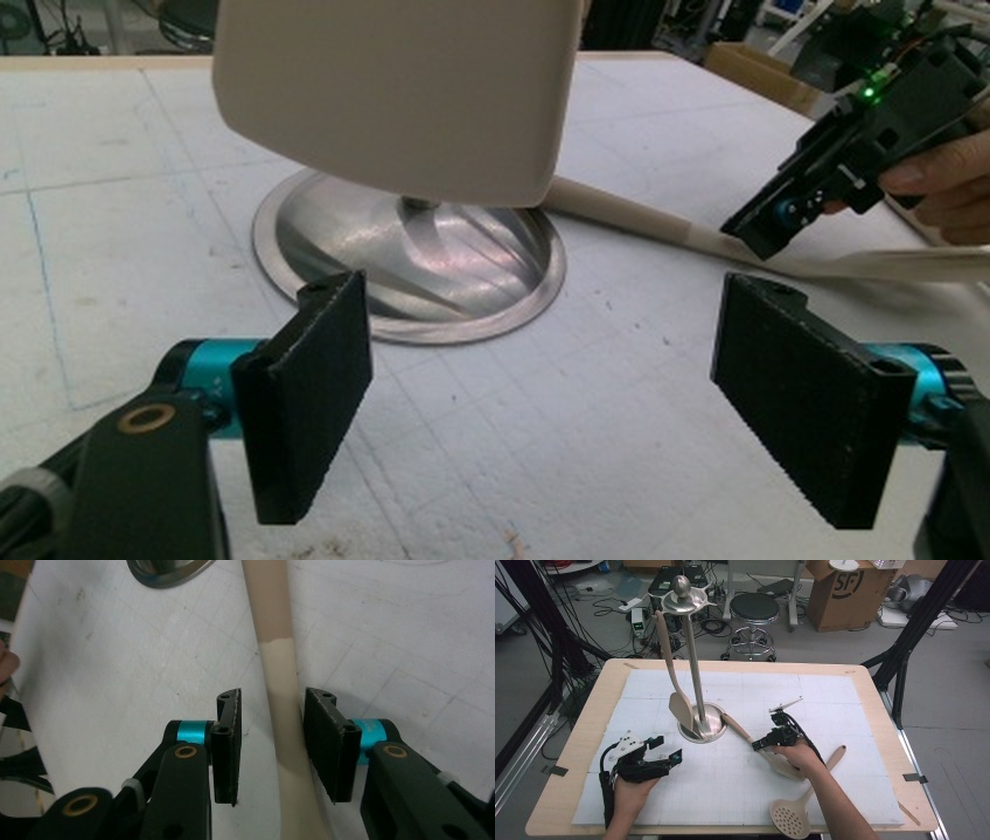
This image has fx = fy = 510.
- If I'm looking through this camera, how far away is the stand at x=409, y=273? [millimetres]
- Roughly 224 millimeters.
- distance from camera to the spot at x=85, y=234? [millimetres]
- Roughly 204 millimeters.
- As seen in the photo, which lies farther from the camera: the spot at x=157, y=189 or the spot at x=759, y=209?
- The spot at x=759, y=209.
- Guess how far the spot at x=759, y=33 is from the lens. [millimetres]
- Roughly 3495 millimeters.
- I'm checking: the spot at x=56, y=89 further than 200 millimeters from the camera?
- Yes.
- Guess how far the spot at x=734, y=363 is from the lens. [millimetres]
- Roughly 100 millimeters.
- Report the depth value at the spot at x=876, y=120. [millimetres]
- Roughly 245 millimeters.
